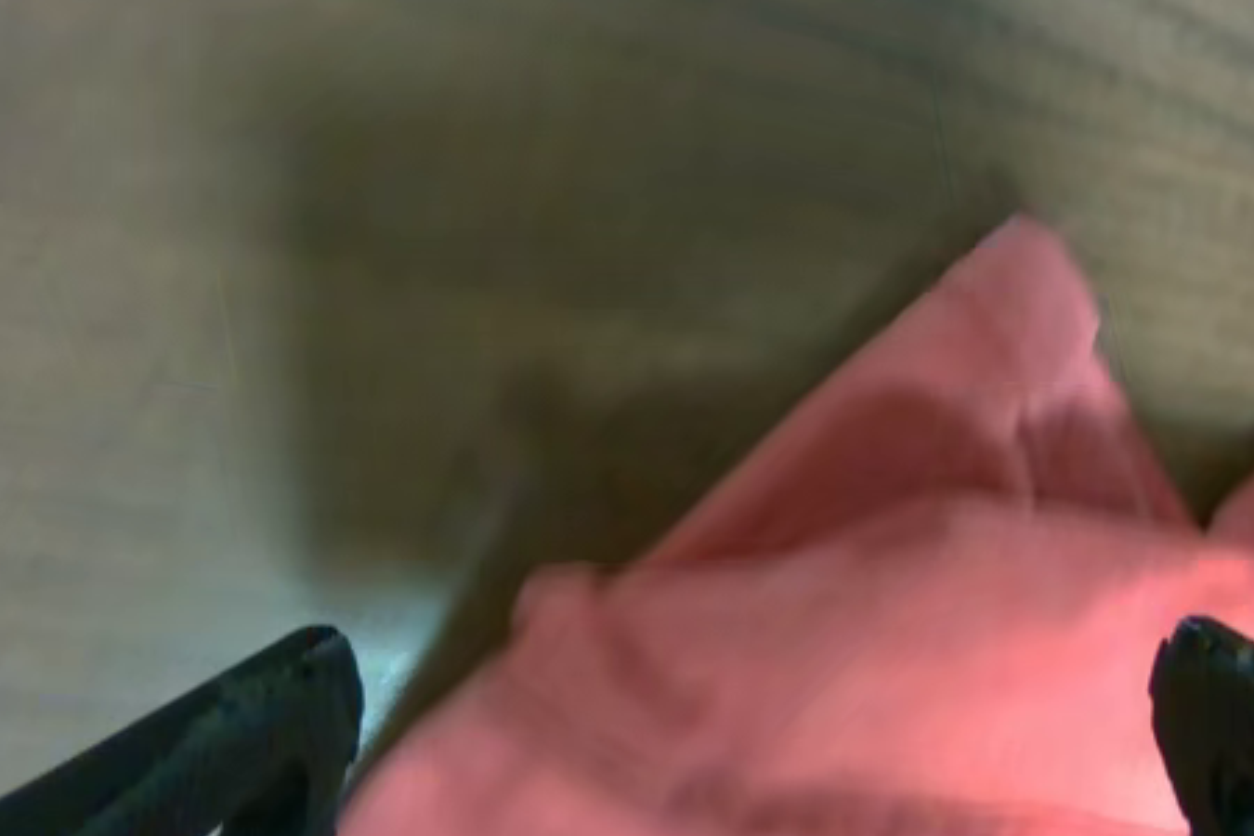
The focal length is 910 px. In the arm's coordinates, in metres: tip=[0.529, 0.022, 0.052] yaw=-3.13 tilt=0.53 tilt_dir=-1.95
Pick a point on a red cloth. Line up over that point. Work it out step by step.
Red cloth: pixel (848, 678)
Going straight down, the gripper lands at: (677, 560)
Offset right in the picture ≈ 0.029 m
Offset up in the picture ≈ -0.020 m
Picture right, in the arm's axes = (cos(yaw), sin(yaw)) = (cos(-3.13), sin(-3.13)) = (-1.000, -0.012)
Picture up, in the arm's axes = (-sin(yaw), cos(yaw)) = (0.012, -1.000)
Move = offset right · picture right + offset up · picture up = 0.029 · (-1.000, -0.012) + (-0.020) · (0.012, -1.000) = (-0.029, 0.020) m
Goal = tip + move = (0.529, 0.022) + (-0.029, 0.020) = (0.500, 0.042) m
Length of the move = √((-0.029)² + 0.020²) = 0.035 m
Lined up already (within 0.02 m)? 0.035 ≥ 0.02, so no
